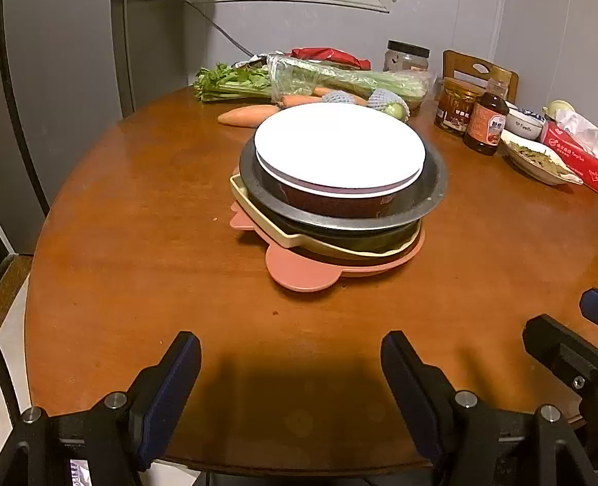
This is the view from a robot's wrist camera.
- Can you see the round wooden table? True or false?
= True.
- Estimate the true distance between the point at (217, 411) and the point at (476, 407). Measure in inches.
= 4.9
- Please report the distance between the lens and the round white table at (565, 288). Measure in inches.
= Not visible.
